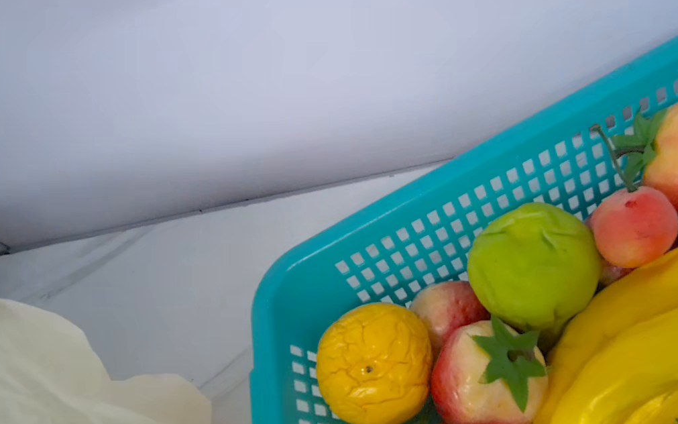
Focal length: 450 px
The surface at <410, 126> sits 412 millimetres from the camera.
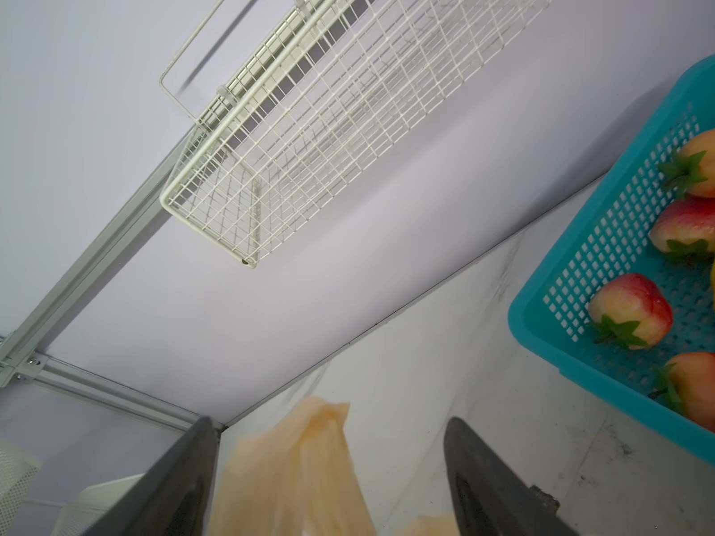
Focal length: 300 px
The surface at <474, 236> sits 492 millimetres from the camera.
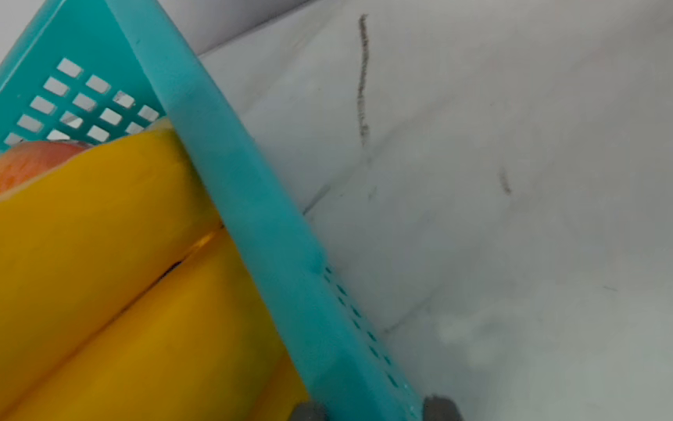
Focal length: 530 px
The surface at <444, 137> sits 215 millimetres from the camera.
